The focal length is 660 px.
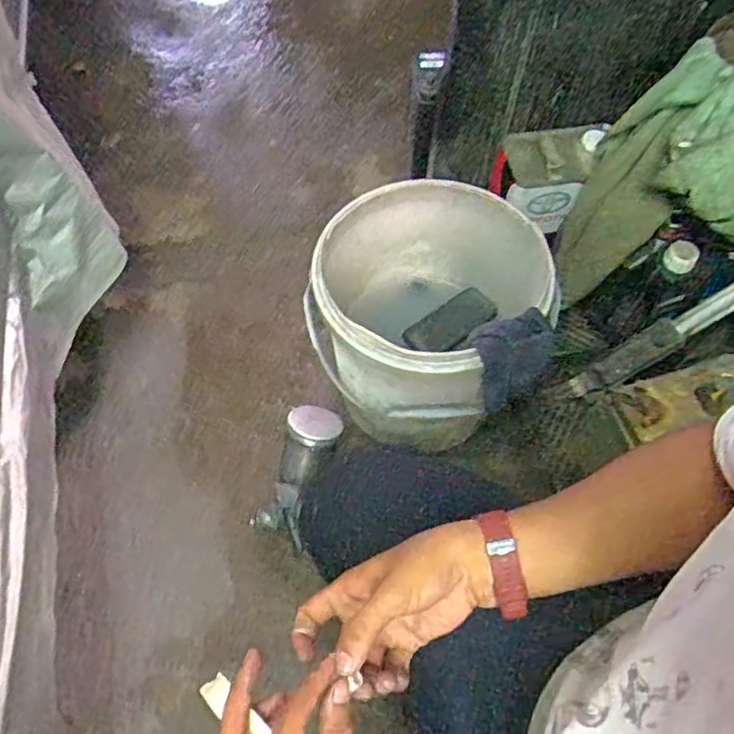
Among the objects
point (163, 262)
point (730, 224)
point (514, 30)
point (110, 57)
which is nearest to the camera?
point (730, 224)

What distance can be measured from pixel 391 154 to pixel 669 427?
0.729 meters

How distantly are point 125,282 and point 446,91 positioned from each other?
62.5 cm

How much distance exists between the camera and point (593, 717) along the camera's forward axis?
400mm

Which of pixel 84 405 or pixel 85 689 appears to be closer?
pixel 85 689

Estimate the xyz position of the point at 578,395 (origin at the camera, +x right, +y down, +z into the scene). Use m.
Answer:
(0.310, 0.042, 0.961)

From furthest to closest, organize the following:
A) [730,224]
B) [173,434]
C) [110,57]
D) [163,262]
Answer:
[110,57] → [163,262] → [173,434] → [730,224]

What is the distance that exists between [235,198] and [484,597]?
101.3 centimetres

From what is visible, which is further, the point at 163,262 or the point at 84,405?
the point at 163,262

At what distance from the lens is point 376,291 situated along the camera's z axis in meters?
1.008

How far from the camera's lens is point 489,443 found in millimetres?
991

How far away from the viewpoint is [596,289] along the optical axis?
942 millimetres

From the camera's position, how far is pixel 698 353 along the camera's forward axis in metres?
0.928

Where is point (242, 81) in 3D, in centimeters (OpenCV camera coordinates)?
(-26.7, -61.2, 140.6)

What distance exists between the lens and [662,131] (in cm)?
79.1

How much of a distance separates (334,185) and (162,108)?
17.88 inches

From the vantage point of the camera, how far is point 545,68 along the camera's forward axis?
3.067 feet

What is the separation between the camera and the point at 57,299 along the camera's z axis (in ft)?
2.942

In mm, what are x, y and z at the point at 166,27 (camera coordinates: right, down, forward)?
(-439, -744, 1438)

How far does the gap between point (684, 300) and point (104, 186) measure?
3.103 ft

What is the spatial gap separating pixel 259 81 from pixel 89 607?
1088 millimetres

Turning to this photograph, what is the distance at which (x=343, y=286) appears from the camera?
3.308 feet

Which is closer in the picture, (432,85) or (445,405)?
(445,405)
